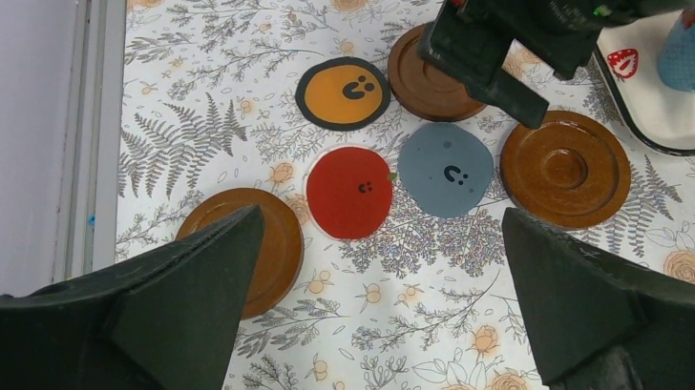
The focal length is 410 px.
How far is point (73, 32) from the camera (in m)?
0.49
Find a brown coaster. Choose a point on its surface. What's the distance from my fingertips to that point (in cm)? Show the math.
Where the fingertips would meet: pixel (380, 217), depth: about 14.9 cm
Brown coaster: pixel (565, 173), depth: about 35.9 cm
Ahead = object depth - fingertip depth = 35.9 - 14.9 = 21.0 cm
Right of the fingertips: about 15.9 cm
Down from the fingertips: about -1.2 cm
Straight-line distance = sqrt(ahead^2 + right^2 + down^2) = sqrt(21.0^2 + 15.9^2 + (-1.2)^2) = 26.4 cm
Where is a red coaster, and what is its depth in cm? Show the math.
Location: (349, 182)
Edge pixels: (349, 147), (349, 238)
Size in the image = 238 - 147 = 91 px
Actual size: about 8.4 cm
Depth = focal length * actual size / size in the image = 410 * 8.4 / 91 = 37.8 cm
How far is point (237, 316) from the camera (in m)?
0.12
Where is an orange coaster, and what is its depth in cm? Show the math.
Location: (344, 90)
Edge pixels: (301, 111), (385, 78)
Size in the image = sqrt((385 - 301)^2 + (111 - 78)^2) = 90 px
Actual size: about 8.8 cm
Depth = focal length * actual size / size in the image = 410 * 8.8 / 90 = 40.1 cm
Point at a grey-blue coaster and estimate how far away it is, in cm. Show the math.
Location: (445, 158)
Edge pixels: (403, 146), (483, 194)
Size in the image = sqrt((483 - 403)^2 + (194 - 146)^2) = 93 px
Actual size: about 8.3 cm
Depth = focal length * actual size / size in the image = 410 * 8.3 / 93 = 36.6 cm
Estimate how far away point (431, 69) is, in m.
0.40
